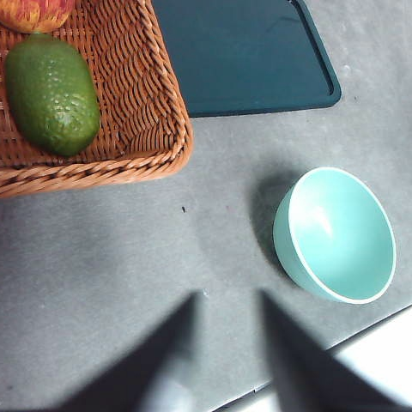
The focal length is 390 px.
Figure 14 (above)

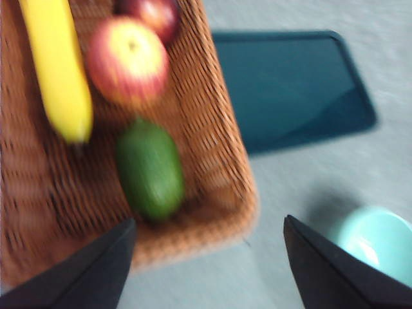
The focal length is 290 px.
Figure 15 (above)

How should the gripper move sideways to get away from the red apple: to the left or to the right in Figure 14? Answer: right
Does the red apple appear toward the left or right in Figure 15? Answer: left
